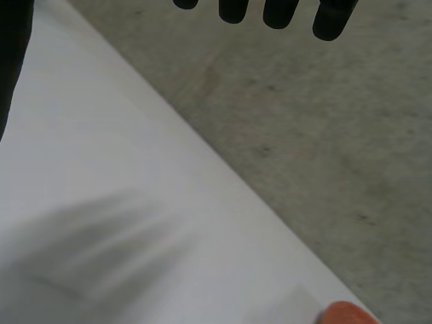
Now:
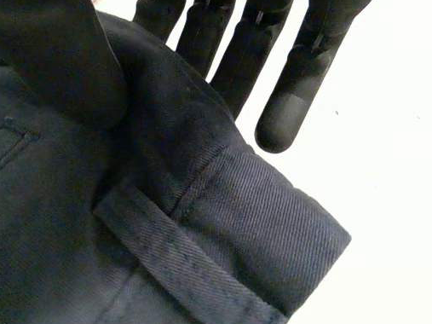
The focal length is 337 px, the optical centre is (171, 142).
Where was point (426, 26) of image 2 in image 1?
out of view
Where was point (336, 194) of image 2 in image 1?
[363, 35]
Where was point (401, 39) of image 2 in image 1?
out of view
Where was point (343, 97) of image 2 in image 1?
out of view
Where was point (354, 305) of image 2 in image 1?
[398, 137]
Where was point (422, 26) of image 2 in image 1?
out of view
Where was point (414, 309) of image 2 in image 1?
out of view
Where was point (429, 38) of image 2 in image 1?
out of view
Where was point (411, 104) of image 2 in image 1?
out of view
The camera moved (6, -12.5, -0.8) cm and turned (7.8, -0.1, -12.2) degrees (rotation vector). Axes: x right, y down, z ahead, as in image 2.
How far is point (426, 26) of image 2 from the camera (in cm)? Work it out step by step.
In image 1: out of view, so can't triangulate
Depth ≈ 58.6 cm
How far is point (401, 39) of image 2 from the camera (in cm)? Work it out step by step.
In image 1: out of view, so can't triangulate
Depth ≈ 59.8 cm
